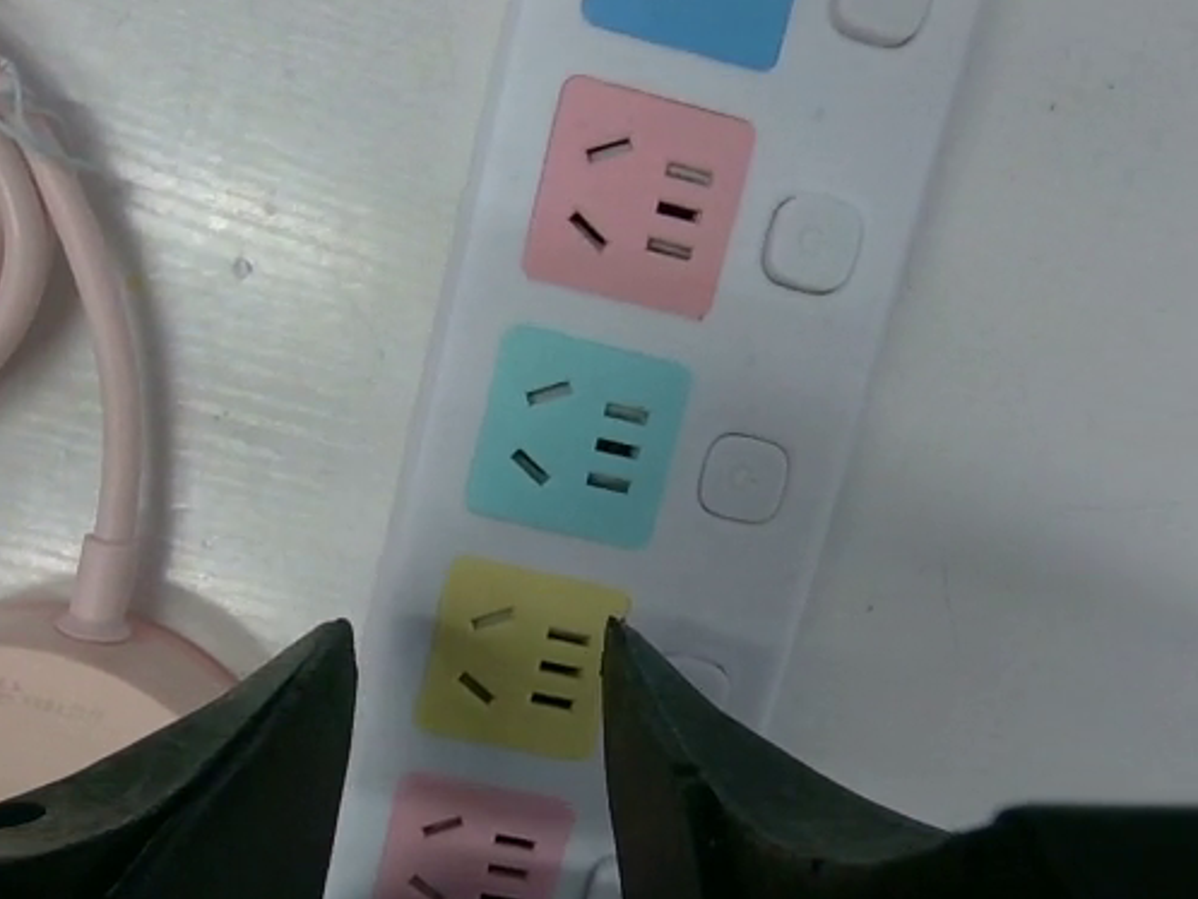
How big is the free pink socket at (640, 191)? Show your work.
Physical span ~ 3.4 cm
Opposite edges: (614, 299), (664, 98)
Span in pixels = sqrt((664 - 614)**2 + (299 - 98)**2) = 207 px
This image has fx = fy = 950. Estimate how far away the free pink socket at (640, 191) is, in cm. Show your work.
Depth = focal length * physical span / span in pixels = 950 * 3.4 / 207 = 15.6 cm
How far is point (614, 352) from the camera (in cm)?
16.3
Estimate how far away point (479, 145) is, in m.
0.159
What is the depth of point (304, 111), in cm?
18.1
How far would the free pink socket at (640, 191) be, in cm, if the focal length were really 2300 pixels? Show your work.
Depth = focal length * physical span / span in pixels = 2300 * 3.4 / 207 = 37.8 cm
